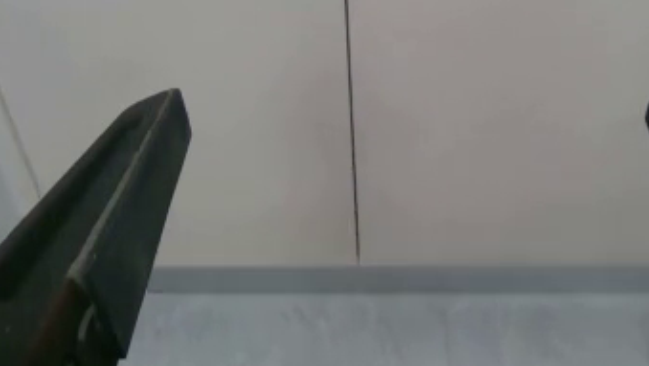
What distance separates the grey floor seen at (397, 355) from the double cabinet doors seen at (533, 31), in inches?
18.9 inches
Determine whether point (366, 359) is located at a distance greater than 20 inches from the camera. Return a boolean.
True
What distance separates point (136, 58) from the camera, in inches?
26.5 inches
